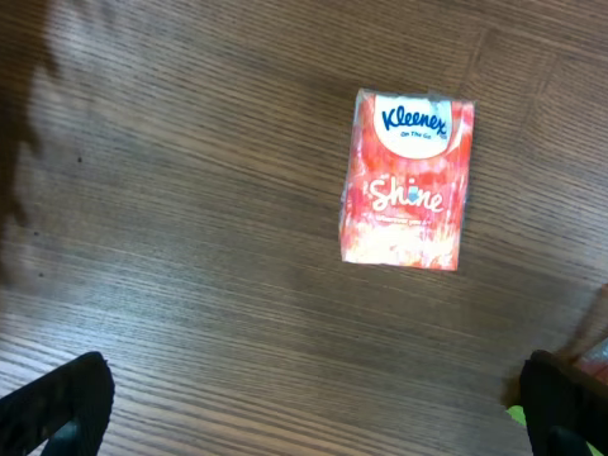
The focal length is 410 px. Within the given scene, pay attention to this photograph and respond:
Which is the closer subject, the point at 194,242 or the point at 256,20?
the point at 256,20

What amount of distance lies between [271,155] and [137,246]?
8.4cm

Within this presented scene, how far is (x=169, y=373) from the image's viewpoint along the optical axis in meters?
0.23

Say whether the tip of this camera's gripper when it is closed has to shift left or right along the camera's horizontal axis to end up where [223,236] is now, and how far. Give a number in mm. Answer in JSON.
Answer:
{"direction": "left", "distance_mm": 44}

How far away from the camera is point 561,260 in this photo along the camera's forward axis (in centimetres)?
21.5

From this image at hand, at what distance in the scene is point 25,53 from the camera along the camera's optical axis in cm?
19.5

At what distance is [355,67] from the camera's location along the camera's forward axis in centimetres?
19.4

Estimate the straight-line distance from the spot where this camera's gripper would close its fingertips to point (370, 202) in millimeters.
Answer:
97

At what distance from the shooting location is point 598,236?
0.21 meters

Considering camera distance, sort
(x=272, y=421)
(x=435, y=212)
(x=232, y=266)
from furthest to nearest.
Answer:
(x=272, y=421)
(x=232, y=266)
(x=435, y=212)

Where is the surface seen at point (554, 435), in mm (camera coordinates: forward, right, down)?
(81, 51, 42)

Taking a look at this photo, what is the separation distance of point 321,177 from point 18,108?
0.15 m

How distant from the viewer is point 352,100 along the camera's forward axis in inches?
7.77

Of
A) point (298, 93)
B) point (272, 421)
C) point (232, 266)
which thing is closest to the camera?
point (298, 93)

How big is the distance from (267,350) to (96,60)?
169mm

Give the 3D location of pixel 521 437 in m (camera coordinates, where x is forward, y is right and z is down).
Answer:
(0.241, 0.131, 0.126)

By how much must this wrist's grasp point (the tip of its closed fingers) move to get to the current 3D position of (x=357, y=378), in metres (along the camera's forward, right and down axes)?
(0.137, 0.028, 0.051)

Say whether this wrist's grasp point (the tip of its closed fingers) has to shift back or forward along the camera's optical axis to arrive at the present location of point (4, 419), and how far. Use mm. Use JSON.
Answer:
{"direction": "back", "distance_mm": 28}

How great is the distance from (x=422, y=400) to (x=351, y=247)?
0.12 m

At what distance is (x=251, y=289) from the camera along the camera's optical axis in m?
0.22

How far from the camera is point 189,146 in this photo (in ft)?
0.67

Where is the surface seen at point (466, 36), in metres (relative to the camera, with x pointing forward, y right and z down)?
(0.190, 0.077, -0.090)

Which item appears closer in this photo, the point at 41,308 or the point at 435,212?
the point at 435,212

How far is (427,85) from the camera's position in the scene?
0.20m

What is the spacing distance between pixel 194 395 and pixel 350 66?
196mm

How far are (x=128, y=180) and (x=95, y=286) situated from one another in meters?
0.06

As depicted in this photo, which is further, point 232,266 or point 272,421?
point 272,421
